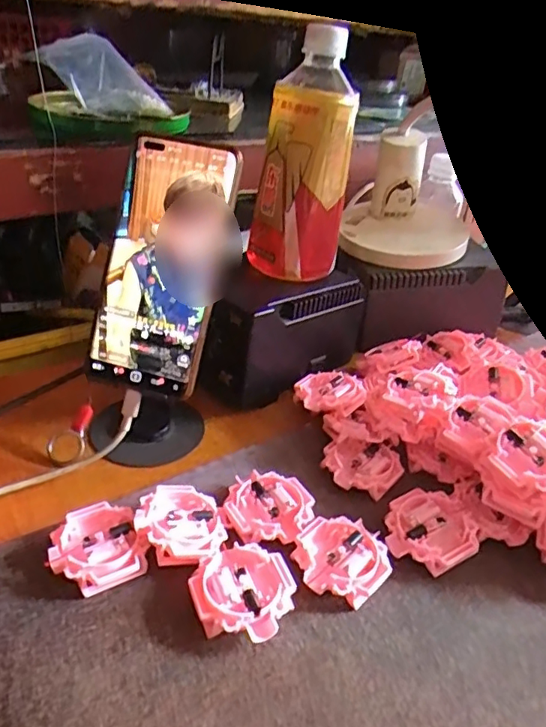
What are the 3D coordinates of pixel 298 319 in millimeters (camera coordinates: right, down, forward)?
(20, -35, 446)

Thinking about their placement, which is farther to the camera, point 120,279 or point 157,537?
point 120,279

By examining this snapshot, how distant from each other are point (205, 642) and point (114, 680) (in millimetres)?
45

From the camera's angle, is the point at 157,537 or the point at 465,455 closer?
the point at 157,537

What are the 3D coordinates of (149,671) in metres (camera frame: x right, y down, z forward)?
(-0.059, 0.146, 0.267)

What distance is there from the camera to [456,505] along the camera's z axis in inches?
13.98

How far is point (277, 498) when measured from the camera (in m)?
0.351

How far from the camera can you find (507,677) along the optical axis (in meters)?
0.282

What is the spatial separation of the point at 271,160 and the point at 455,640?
1.161 feet

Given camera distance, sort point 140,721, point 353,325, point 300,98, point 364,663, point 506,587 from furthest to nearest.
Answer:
point 353,325, point 300,98, point 506,587, point 364,663, point 140,721

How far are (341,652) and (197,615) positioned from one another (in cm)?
7.5

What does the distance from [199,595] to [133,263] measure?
0.689ft

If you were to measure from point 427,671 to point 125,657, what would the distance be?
148mm

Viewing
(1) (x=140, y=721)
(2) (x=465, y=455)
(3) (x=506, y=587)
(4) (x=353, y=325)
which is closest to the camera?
(1) (x=140, y=721)

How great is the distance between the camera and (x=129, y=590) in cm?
30.2

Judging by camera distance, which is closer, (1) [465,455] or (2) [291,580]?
(2) [291,580]

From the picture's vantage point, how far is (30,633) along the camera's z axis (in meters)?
0.275

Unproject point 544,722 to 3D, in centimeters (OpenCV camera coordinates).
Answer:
(12.8, 16.9, 26.5)

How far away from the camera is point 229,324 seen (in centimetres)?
43.3

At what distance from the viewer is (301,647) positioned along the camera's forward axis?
0.929 ft

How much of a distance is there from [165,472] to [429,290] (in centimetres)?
30.7

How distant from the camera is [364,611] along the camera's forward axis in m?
0.306

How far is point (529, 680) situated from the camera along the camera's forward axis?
0.282 metres
